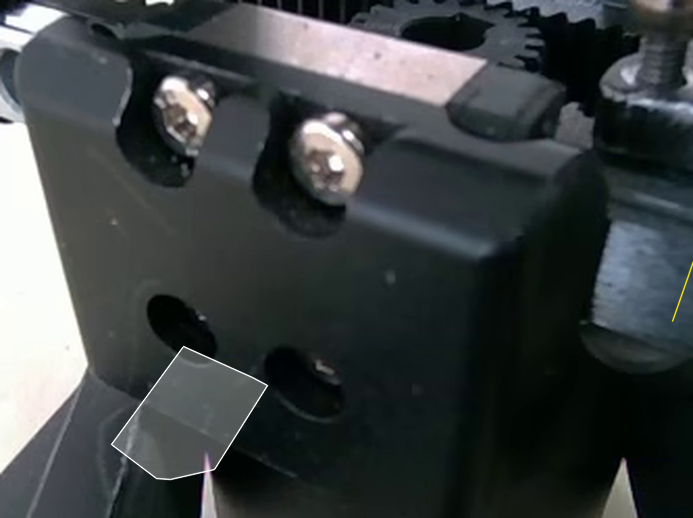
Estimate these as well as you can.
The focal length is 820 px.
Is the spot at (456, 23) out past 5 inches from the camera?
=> No
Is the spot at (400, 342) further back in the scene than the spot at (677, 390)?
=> No
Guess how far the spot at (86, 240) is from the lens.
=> 2.2 inches
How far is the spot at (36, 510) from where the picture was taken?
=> 2.4 inches
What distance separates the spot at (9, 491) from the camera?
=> 2.5 inches
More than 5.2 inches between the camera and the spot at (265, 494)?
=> No
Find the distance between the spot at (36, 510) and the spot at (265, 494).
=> 0.8 inches
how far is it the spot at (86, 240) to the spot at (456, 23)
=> 1.3 inches
